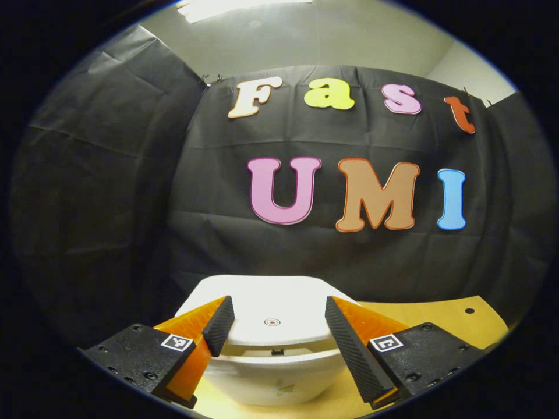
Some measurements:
Q: Distance of the spot at x=400, y=304 from the lens? I need it in cm.
A: That's 50.5 cm.
Q: Distance of the spot at x=322, y=141 from the lens? I need it in cm.
A: That's 62.9 cm.
Q: Distance of the spot at x=294, y=199 from the lens? I need it in cm.
A: That's 66.7 cm.
Q: Distance of the spot at x=282, y=91 from the lens? I need it in cm.
A: That's 69.7 cm.
Q: Distance of the spot at x=333, y=233 from the lens? I need it in cm.
A: That's 63.4 cm.
Q: Distance of the spot at x=293, y=158 from the lens? I need it in cm.
A: That's 65.7 cm.
Q: dist the spot at x=282, y=91 to the spot at x=400, y=304? I need it in cm.
A: Around 114.9 cm, point to point.
